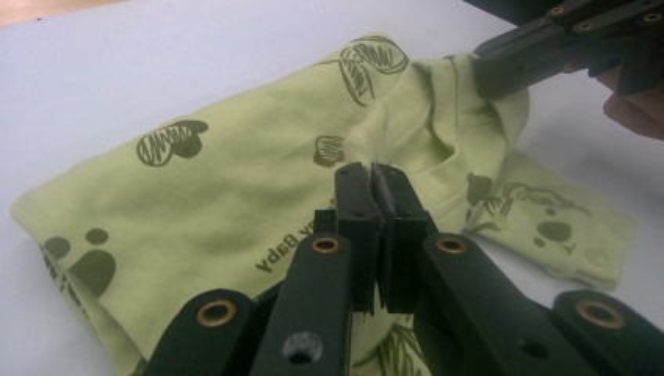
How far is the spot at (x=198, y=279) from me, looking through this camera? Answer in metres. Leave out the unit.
0.127
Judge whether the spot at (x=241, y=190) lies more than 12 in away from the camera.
nope
